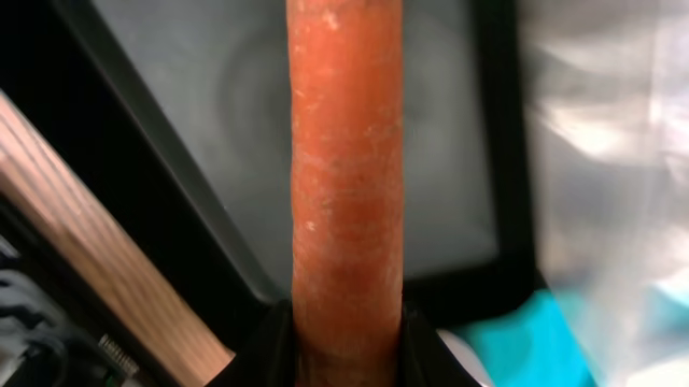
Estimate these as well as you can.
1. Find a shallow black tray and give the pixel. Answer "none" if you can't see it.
<216, 108>
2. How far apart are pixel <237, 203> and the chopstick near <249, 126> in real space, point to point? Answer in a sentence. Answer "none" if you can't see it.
none
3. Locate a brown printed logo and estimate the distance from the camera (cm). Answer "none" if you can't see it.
none
